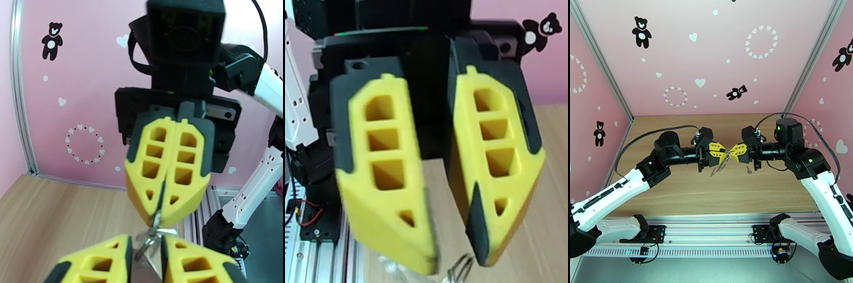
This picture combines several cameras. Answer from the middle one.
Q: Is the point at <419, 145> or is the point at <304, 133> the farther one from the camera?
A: the point at <304, 133>
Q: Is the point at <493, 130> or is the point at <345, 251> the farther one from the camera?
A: the point at <345, 251>
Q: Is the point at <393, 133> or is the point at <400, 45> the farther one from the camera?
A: the point at <400, 45>
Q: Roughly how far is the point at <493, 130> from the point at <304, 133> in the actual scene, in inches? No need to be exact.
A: 17 inches
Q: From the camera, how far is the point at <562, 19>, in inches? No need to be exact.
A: 30 inches
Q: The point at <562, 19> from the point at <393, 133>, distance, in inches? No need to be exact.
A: 31 inches
